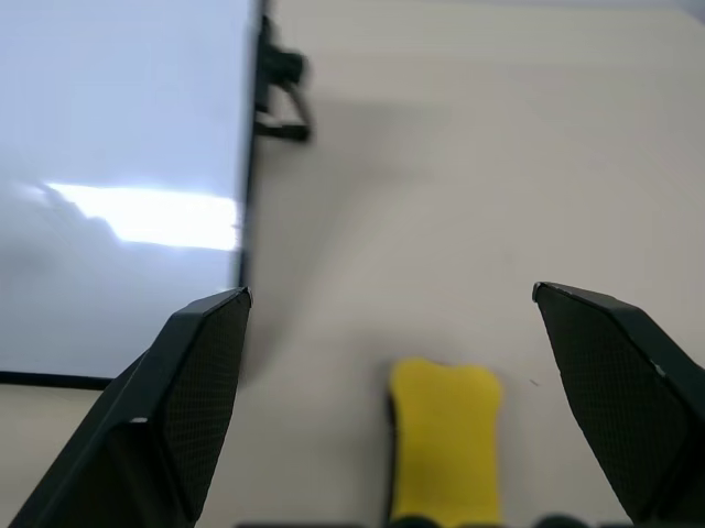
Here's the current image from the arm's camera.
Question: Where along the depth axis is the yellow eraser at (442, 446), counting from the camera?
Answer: 0.148 m

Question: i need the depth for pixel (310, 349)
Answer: 0.178 m

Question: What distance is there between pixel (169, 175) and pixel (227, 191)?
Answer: 0.023 m

